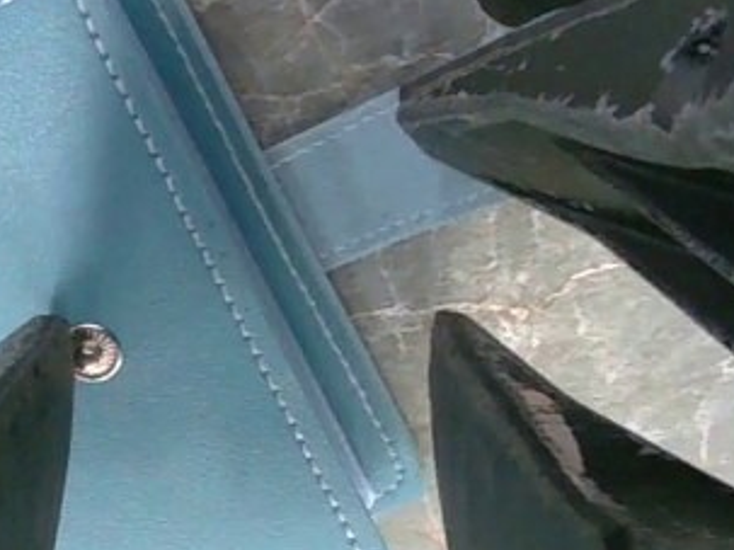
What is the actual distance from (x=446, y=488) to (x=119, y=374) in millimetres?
48

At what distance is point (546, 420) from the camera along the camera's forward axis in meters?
0.106

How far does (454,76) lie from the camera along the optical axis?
0.123 metres

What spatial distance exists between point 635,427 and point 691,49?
11.5 centimetres

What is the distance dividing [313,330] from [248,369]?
0.060 feet

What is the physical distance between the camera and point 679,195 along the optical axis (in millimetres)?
107

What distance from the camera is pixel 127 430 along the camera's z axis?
0.490 feet

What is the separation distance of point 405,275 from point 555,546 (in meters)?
0.083

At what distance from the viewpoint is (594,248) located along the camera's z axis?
16.9 centimetres

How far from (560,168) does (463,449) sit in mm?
35

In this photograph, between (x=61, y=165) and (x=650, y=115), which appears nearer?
(x=650, y=115)

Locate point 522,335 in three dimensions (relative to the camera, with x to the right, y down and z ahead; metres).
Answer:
(0.024, 0.009, 0.173)

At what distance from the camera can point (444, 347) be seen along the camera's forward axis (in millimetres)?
138

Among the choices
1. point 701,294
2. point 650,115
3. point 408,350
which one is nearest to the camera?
point 650,115

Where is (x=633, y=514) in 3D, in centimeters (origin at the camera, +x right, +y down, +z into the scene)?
(2.0, 1.8, 8.3)

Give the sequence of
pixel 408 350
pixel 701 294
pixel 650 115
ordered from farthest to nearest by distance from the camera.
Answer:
1. pixel 408 350
2. pixel 701 294
3. pixel 650 115

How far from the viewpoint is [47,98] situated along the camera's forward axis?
13.3 cm

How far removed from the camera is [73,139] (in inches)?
5.33

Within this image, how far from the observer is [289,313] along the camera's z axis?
15.9 cm

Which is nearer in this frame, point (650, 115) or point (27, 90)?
point (650, 115)

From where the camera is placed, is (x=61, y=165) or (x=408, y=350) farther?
(x=408, y=350)

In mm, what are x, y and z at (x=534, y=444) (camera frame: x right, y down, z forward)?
(15, 15, 99)
